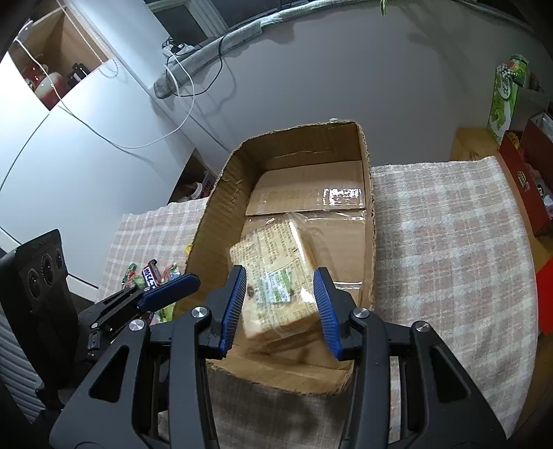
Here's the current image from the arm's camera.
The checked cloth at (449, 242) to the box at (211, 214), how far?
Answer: about 10.2 in
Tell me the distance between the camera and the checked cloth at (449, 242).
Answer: about 6.2 in
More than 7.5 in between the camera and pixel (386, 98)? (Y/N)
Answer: Y
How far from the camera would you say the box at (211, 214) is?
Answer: about 9.3 in
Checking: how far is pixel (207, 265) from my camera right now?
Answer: about 8.7 in
